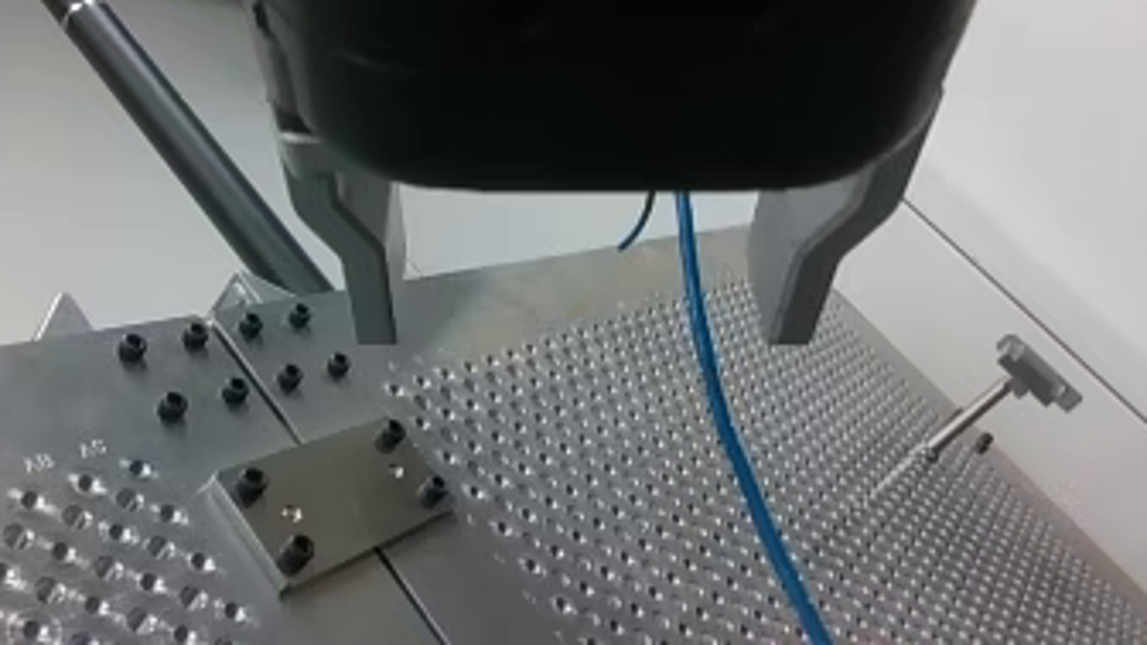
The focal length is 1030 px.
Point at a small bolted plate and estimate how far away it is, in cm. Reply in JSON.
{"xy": [346, 493], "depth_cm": 39.9}
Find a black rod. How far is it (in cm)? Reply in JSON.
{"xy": [274, 261], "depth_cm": 54.8}
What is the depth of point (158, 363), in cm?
39.9
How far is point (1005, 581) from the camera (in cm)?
73.0
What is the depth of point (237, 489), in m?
0.367
